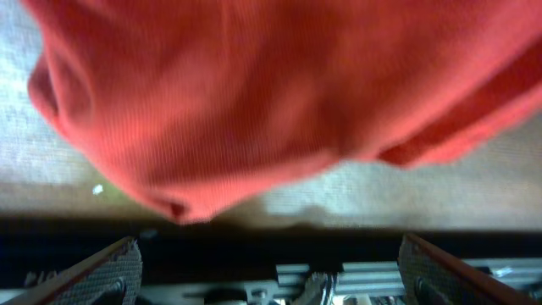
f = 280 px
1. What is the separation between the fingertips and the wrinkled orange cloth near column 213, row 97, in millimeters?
Distance from the claw tips to the wrinkled orange cloth near column 213, row 97 is estimated at 56 mm.
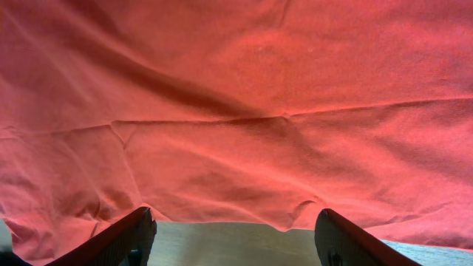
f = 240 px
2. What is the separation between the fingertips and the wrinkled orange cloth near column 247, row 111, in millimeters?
Distance from the claw tips to the wrinkled orange cloth near column 247, row 111 is estimated at 116 mm.
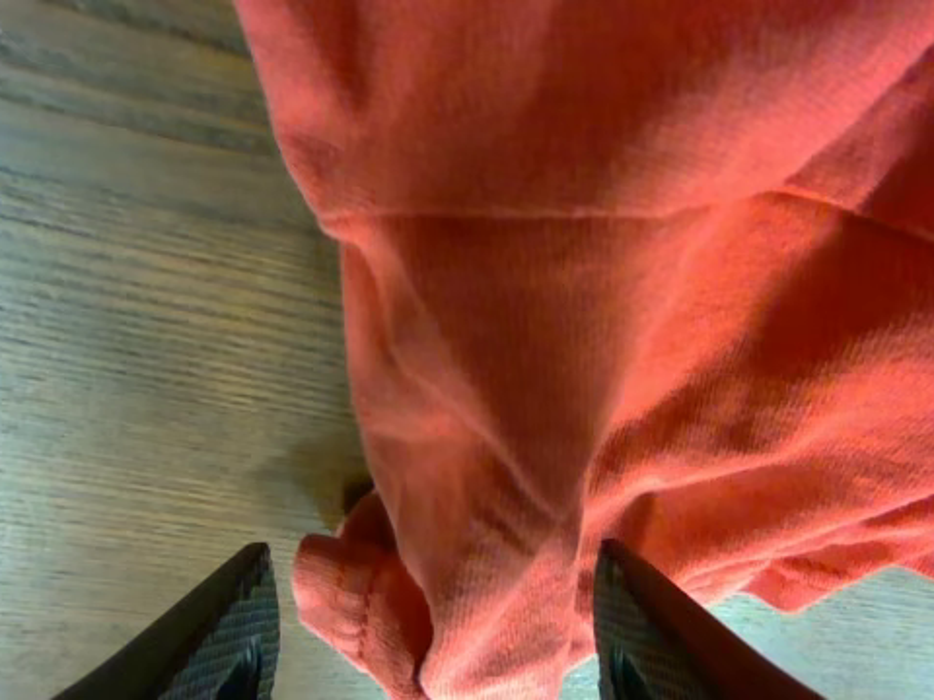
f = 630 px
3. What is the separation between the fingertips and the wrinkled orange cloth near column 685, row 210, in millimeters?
Distance from the claw tips to the wrinkled orange cloth near column 685, row 210 is estimated at 62 mm.
